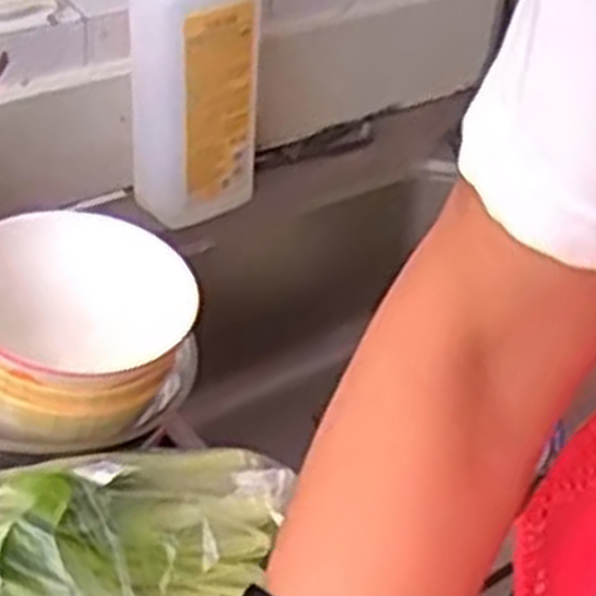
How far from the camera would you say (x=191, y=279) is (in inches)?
28.17

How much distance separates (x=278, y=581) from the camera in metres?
0.411

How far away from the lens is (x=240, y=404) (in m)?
1.109

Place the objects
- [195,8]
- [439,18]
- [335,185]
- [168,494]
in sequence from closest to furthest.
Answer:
1. [168,494]
2. [195,8]
3. [335,185]
4. [439,18]

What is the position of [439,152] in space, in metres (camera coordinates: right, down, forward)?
(0.144, -0.148, 1.166)

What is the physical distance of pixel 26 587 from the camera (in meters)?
0.553

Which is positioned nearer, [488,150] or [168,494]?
[488,150]

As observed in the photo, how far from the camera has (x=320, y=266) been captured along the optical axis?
1123 millimetres

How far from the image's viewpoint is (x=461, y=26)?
1477mm

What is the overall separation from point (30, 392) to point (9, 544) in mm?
136

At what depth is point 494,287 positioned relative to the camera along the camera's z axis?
1.270 ft

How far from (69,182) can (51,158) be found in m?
0.032

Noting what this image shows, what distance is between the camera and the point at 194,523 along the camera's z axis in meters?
0.624

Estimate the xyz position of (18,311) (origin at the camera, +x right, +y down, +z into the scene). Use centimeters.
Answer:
(-17.3, 0.8, 69.3)

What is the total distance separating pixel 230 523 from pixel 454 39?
3.249 feet

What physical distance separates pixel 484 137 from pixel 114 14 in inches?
25.60

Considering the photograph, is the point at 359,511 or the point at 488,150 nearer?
the point at 488,150

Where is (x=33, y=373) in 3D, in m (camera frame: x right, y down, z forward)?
(-0.157, 0.045, 0.663)

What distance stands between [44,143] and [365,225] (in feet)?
1.134

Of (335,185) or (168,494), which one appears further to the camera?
(335,185)

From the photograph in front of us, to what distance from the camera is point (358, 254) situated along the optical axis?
114.5 centimetres

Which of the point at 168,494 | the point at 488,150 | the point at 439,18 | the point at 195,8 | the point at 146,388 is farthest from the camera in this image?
the point at 439,18

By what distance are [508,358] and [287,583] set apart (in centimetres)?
11.4
